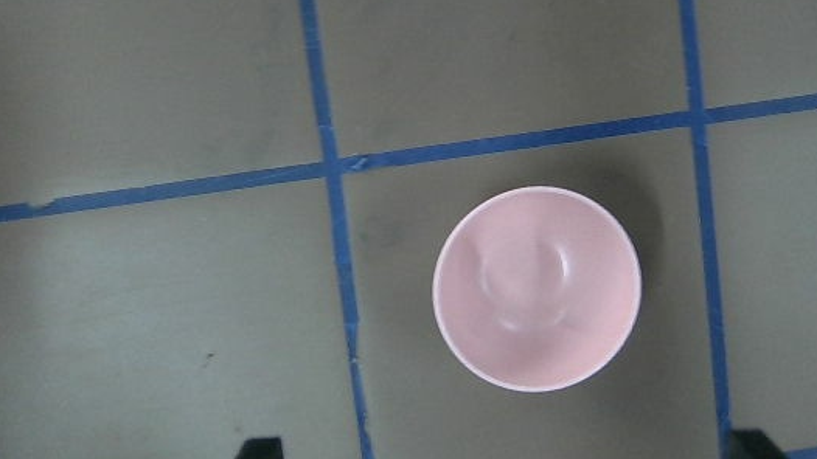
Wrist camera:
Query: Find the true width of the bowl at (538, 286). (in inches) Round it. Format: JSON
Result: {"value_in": 5}
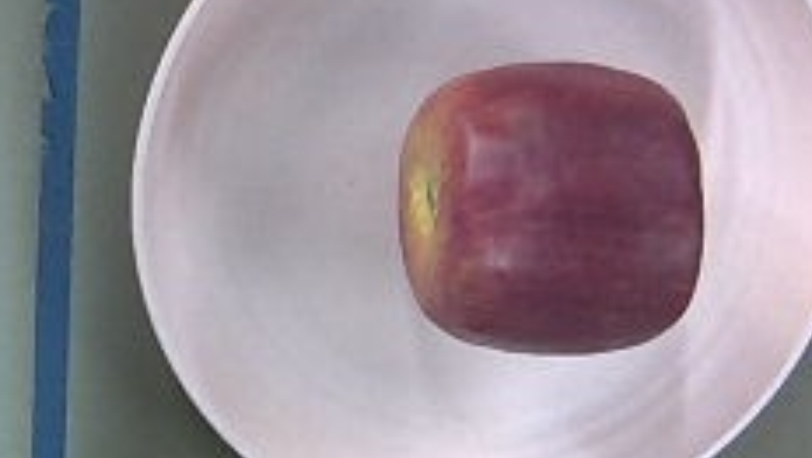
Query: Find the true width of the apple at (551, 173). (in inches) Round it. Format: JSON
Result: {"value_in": 3}
